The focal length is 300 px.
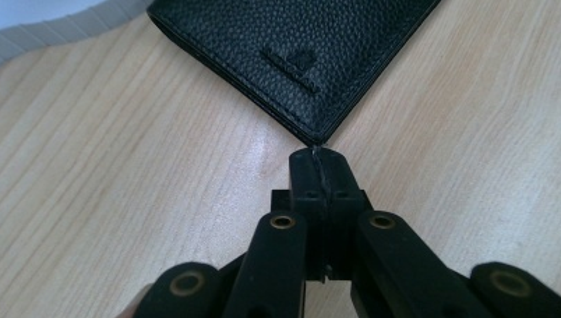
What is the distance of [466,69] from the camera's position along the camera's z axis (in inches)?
5.22

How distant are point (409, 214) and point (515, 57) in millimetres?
87

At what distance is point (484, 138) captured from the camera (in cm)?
12.6

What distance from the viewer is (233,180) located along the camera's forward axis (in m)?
0.127

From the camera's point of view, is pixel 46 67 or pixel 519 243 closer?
pixel 519 243

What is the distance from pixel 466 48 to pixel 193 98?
12.5 centimetres

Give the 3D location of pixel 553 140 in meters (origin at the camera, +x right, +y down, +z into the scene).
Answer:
(0.115, -0.008, 0.125)

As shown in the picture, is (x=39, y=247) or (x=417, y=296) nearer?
(x=417, y=296)

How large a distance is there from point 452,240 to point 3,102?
203 mm

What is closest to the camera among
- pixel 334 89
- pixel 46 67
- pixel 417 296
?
pixel 417 296

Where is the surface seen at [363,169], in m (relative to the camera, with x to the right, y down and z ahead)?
(0.035, 0.004, 0.126)

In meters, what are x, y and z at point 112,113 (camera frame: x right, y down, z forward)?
(-0.075, -0.020, 0.134)

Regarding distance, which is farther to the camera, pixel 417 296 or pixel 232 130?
pixel 232 130

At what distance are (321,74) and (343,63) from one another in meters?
0.010

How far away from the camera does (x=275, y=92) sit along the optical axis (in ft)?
0.386

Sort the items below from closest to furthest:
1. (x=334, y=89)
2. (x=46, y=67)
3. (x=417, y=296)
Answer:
(x=417, y=296) < (x=334, y=89) < (x=46, y=67)

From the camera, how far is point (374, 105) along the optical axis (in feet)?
0.429

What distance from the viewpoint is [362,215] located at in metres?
0.076

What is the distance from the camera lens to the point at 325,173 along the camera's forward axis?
3.48 inches

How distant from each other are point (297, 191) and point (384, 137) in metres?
0.063

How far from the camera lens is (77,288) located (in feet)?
0.398

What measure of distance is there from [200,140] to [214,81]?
0.090ft

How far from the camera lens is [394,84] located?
5.21 inches
